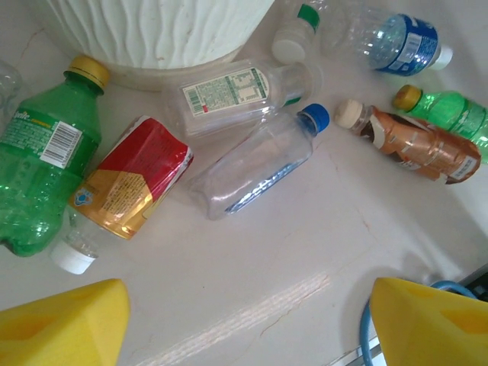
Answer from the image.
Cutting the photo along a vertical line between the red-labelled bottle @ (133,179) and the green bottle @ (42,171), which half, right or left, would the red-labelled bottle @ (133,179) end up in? right
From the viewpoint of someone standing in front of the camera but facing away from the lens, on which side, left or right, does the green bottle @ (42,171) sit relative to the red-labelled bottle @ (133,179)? left
